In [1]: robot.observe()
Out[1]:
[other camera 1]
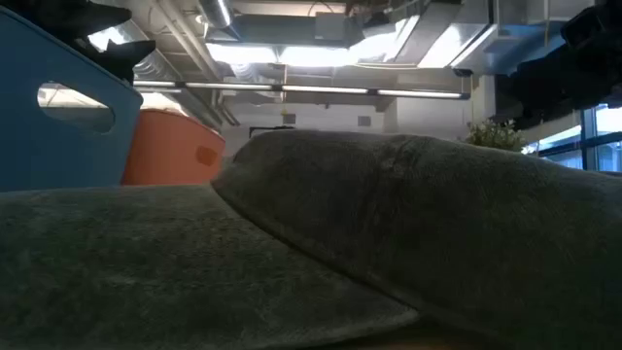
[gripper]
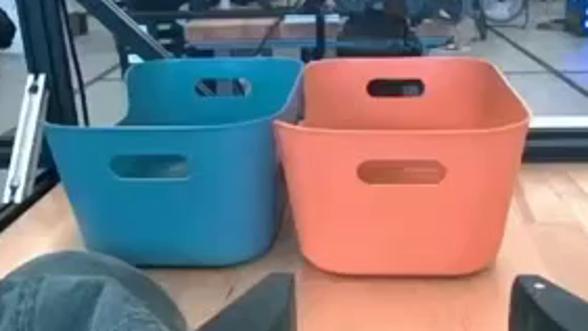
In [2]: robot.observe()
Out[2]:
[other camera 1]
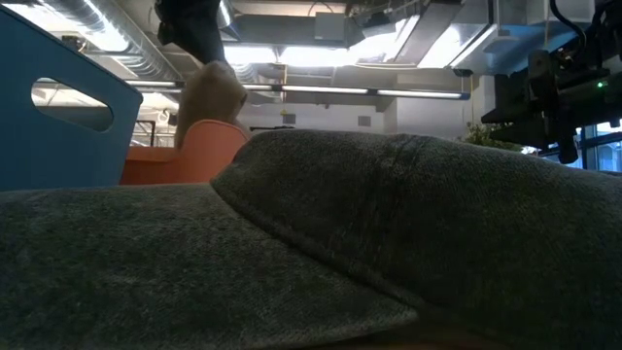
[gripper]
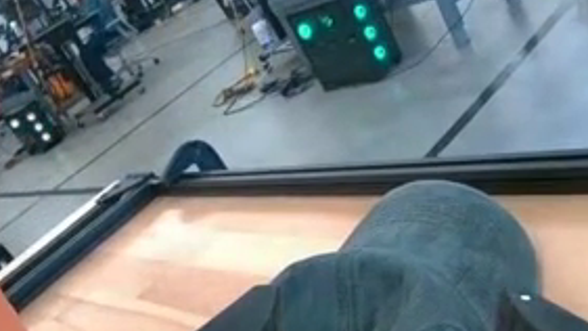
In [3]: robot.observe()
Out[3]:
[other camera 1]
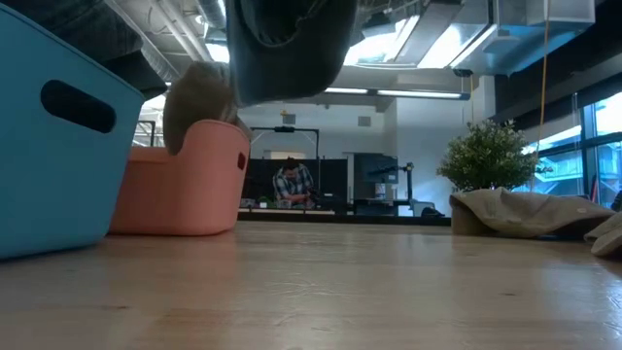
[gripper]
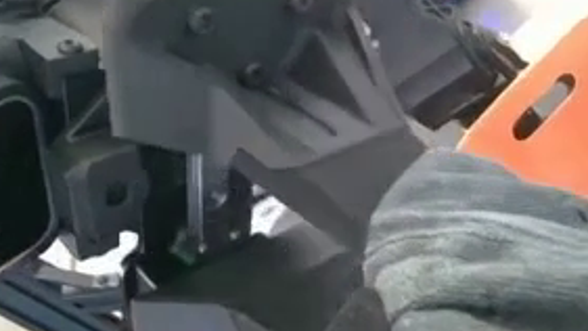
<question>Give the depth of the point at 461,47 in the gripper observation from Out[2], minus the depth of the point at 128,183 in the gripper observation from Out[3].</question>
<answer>326.4 cm.</answer>
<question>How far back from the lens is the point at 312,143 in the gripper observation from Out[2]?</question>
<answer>Approx. 334.1 cm.</answer>
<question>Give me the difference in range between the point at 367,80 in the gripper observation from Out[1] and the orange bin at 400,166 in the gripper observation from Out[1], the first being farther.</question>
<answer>Approx. 22.6 cm.</answer>
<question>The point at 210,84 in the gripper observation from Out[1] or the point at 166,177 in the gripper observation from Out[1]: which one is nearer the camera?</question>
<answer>The point at 166,177 in the gripper observation from Out[1].</answer>
